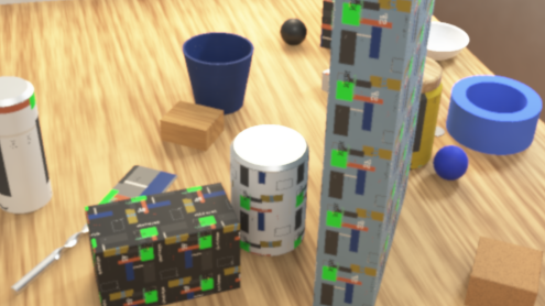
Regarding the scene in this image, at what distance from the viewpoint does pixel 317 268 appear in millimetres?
668

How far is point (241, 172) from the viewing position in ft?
2.321

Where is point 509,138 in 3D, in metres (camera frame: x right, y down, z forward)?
(0.280, -0.018, 0.896)

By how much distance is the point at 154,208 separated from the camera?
2.274 feet

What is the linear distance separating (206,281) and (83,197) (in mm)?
200

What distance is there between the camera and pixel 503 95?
96.3cm

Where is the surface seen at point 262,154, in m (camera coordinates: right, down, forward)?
(-0.009, 0.002, 0.709)

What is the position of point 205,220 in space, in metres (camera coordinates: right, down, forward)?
(-0.058, 0.059, 0.680)

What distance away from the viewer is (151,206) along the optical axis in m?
0.696

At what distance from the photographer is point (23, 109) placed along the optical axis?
0.743 metres

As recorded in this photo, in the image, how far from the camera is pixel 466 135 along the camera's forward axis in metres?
0.915

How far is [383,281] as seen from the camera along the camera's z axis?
732 millimetres

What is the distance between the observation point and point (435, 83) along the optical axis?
32.31 inches
